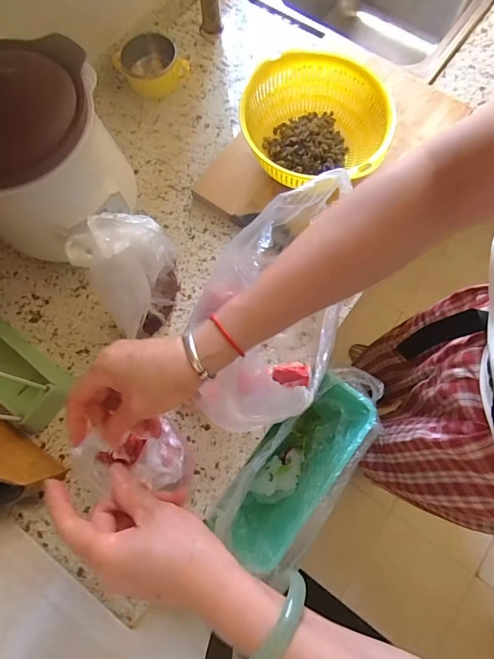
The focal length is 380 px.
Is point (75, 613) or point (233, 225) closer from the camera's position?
point (75, 613)

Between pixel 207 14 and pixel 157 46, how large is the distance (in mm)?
116

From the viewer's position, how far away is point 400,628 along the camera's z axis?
3.655 ft

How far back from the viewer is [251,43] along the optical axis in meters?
0.685

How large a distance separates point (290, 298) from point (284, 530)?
399 millimetres

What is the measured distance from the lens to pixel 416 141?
0.604 m

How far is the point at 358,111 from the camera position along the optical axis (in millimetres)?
574

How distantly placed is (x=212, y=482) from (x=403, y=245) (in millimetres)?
383

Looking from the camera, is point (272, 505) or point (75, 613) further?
point (272, 505)

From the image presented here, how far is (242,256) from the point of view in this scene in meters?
0.446

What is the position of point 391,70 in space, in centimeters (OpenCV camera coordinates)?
(25.4, -45.4, 64.7)

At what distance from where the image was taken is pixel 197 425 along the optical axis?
0.523 metres

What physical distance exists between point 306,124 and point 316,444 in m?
0.506

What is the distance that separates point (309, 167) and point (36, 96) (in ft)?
1.185

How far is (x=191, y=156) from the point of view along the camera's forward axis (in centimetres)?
64.0

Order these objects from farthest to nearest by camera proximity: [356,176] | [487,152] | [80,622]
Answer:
[356,176] → [80,622] → [487,152]

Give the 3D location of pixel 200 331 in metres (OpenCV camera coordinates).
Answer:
(-0.036, 0.001, 0.295)

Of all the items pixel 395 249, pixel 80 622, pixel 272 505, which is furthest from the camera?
pixel 272 505

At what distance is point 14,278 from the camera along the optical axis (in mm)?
584

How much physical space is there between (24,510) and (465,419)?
0.532m

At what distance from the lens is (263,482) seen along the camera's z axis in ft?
2.037

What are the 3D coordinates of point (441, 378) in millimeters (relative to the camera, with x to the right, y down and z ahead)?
(251, 63, 480)

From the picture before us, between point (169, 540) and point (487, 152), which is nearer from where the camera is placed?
point (487, 152)
